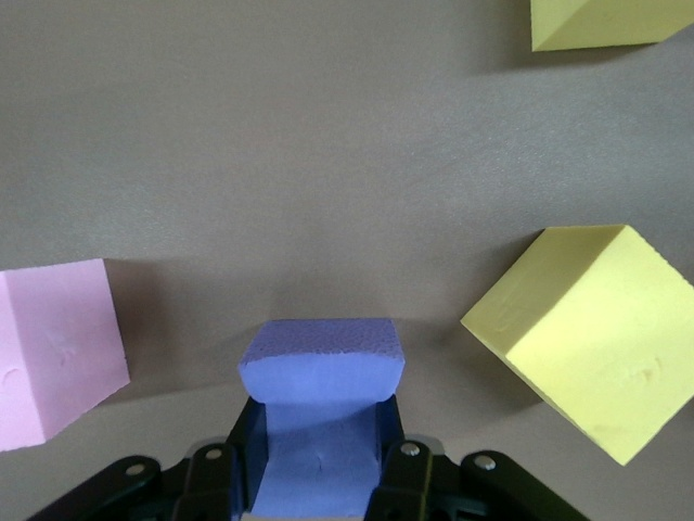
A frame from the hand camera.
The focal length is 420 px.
Checking the purple block located at 321,375 against the spot at 77,224, the farther from the camera turns out to be the spot at 77,224.
In camera coordinates, the spot at 578,305 has a depth of 143 mm.
Out of the spot at 350,26 and the spot at 634,354, the one further from the camera is the spot at 350,26.
The spot at 612,76 appears at a camera distance of 196 mm.
From the viewpoint of this photo, the spot at 361,414 is 145 mm away.
The camera is separated from the spot at 241,228 by 200 mm.
